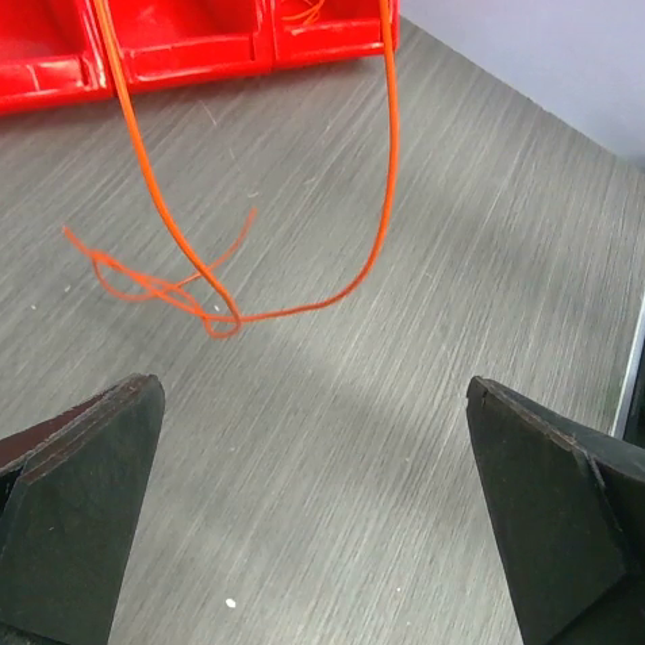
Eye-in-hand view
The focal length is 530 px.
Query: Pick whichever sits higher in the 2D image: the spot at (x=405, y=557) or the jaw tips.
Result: The jaw tips.
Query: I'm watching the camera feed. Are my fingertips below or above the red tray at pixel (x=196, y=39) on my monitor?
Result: Below.
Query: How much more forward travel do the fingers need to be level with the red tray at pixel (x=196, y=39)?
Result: 31.2 cm.
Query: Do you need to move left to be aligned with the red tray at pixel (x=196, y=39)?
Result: Yes.
